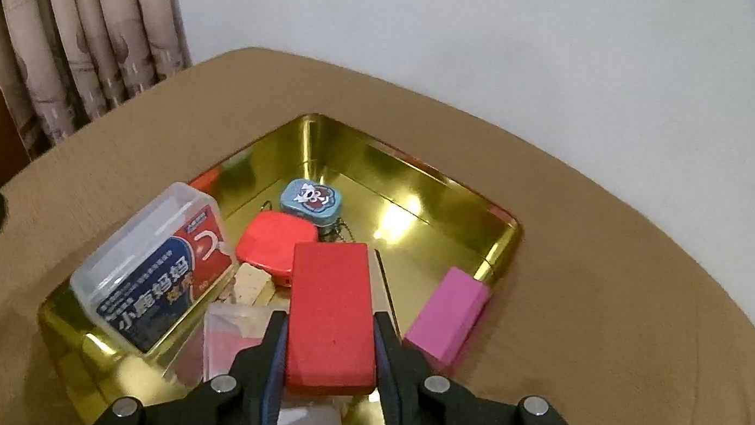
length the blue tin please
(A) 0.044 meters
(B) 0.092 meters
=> A
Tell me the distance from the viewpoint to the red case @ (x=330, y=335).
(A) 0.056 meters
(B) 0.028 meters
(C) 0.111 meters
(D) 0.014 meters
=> C
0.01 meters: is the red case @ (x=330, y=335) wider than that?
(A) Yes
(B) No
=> A
